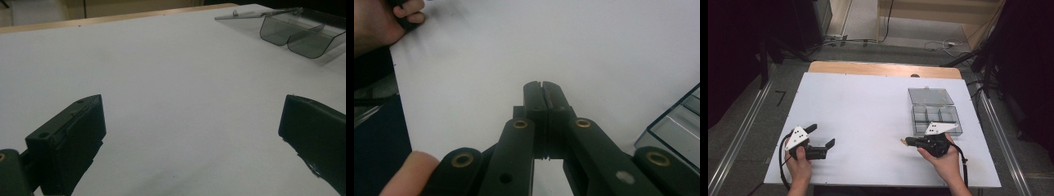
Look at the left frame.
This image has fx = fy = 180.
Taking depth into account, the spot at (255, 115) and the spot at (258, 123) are 1.2 cm apart.
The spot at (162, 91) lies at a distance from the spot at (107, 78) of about 7.4 cm.
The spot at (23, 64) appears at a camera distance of 23.5 cm.
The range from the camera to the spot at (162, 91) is 21.6 cm.
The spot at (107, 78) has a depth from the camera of 22.7 cm.
